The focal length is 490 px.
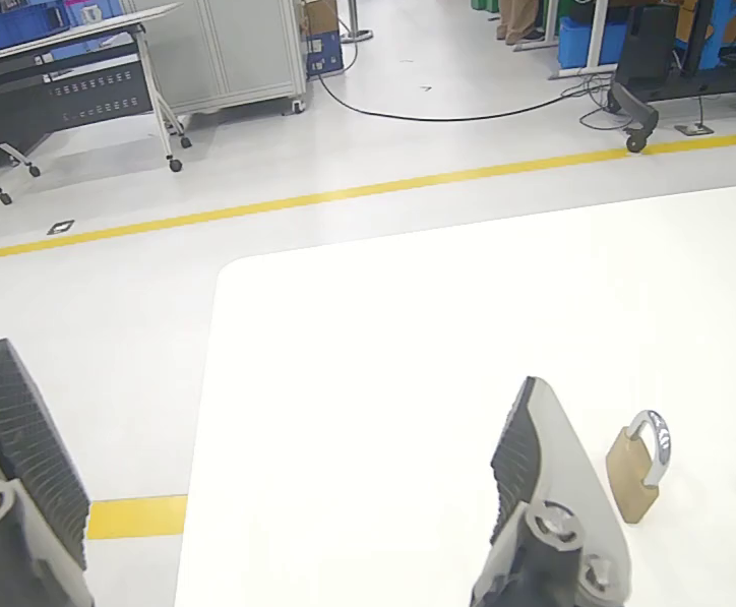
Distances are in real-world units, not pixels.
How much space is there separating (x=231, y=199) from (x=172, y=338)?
0.966 m

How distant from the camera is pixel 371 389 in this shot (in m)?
0.374

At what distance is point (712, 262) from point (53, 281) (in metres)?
2.152

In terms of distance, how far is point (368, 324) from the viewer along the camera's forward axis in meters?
0.429

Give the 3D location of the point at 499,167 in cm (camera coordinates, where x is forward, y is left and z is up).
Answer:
(227.0, -55.6, 57.8)

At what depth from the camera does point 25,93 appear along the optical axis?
249.6 cm

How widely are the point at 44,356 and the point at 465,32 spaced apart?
3.970 metres

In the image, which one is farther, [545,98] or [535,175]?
[545,98]

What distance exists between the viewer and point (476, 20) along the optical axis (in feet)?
14.510

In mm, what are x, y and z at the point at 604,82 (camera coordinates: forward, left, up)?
(2889, -1243, 1163)

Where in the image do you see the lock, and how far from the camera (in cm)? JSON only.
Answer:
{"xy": [632, 479], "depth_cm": 27.6}

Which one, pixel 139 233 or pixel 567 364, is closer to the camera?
pixel 567 364

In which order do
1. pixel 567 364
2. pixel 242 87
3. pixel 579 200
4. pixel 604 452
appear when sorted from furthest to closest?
pixel 242 87
pixel 579 200
pixel 567 364
pixel 604 452

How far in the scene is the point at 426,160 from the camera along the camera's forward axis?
2.404 m

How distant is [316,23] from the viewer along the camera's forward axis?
12.069 ft

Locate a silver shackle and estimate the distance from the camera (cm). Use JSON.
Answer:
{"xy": [660, 431], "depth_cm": 26.1}

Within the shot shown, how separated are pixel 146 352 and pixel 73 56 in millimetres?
1981

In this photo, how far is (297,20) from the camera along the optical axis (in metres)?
3.056

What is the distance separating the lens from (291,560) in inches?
10.78
